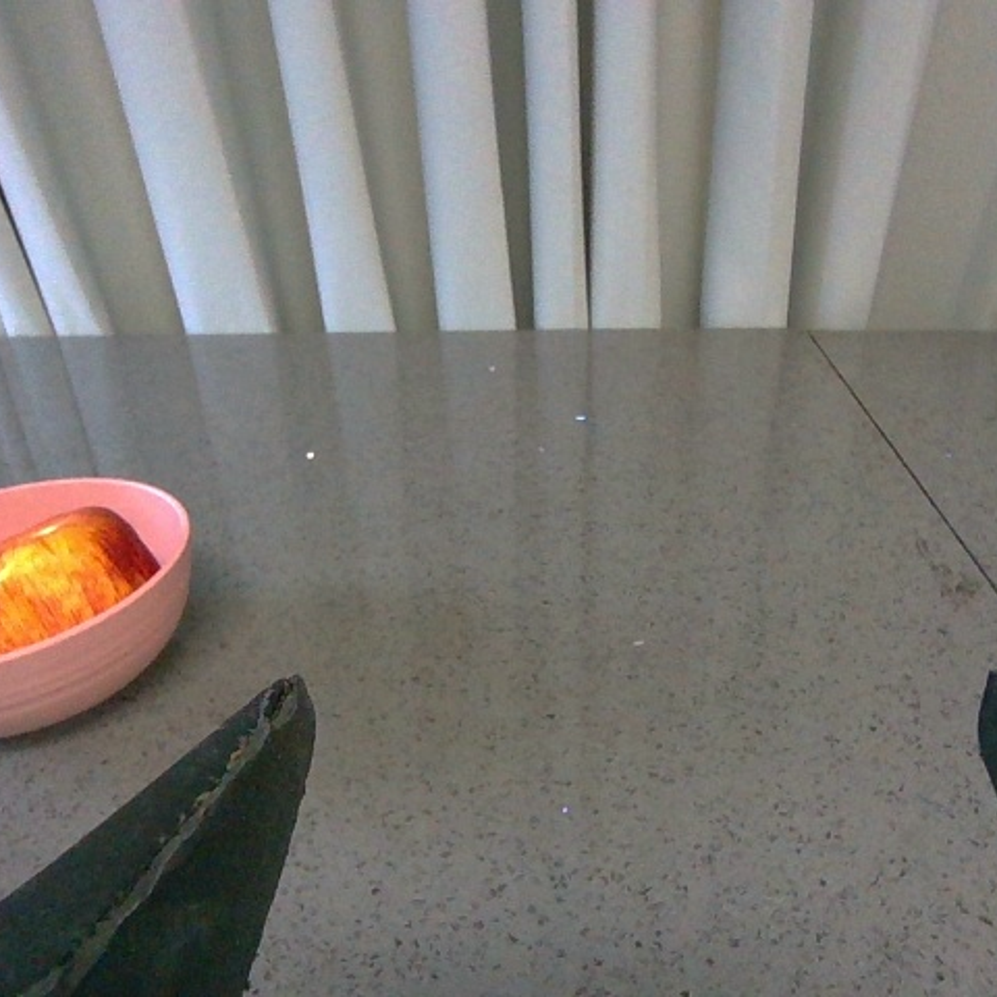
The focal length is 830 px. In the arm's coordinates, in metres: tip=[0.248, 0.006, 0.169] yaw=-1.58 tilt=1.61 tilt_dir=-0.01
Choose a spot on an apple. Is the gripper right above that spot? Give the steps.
Apple: pixel (48, 580)
Where the gripper would land: below the image
Gap right in the image ~ -0.194 m
Gap up in the image ~ 0.169 m
Image right, in the arm's axes = (cos(yaw), sin(yaw)) = (cos(-1.58), sin(-1.58)) = (-0.009, -1.000)
Image up, in the arm's axes = (-sin(yaw), cos(yaw)) = (1.000, -0.009)
Move = gap right * image right + gap up * image up = -0.194 * (-0.009, -1.000) + 0.169 * (1.000, -0.009) = (0.171, 0.192) m
Target = tip + move = (0.248, 0.006) + (0.171, 0.192) = (0.419, 0.198) m
Distance to move = sqrt(0.171**2 + 0.192**2) = 0.257 m
Lined up (within 0.02 m)? 0.257 >= 0.02, so no
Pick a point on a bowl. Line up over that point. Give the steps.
Bowl: pixel (59, 665)
Where the gripper would land: below the image
Gap right in the image ~ -0.172 m
Gap up in the image ~ 0.131 m
Image right, in the arm's axes = (cos(yaw), sin(yaw)) = (cos(-1.58), sin(-1.58)) = (-0.009, -1.000)
Image up, in the arm's axes = (-sin(yaw), cos(yaw)) = (1.000, -0.009)
Move = gap right * image right + gap up * image up = -0.172 * (-0.009, -1.000) + 0.131 * (1.000, -0.009) = (0.133, 0.171) m
Target = tip + move = (0.248, 0.006) + (0.133, 0.171) = (0.381, 0.177) m
Distance to move = sqrt(0.133**2 + 0.171**2) = 0.217 m
Already lined up (within 0.02 m)? 0.217 >= 0.02, so no
